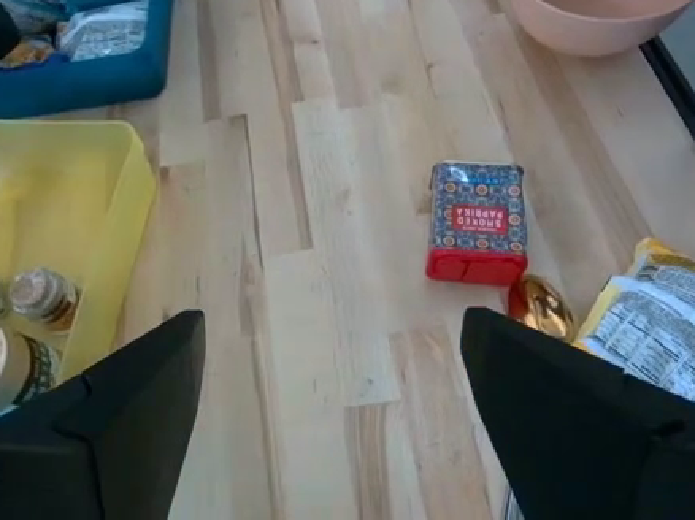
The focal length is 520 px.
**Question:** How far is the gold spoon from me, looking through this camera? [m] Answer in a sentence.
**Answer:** Measured from the camera, the gold spoon is 0.363 m away.

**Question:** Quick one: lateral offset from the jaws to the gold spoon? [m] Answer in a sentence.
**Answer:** The lateral offset of the gold spoon from the gripper fingertips is 0.172 m to the right.

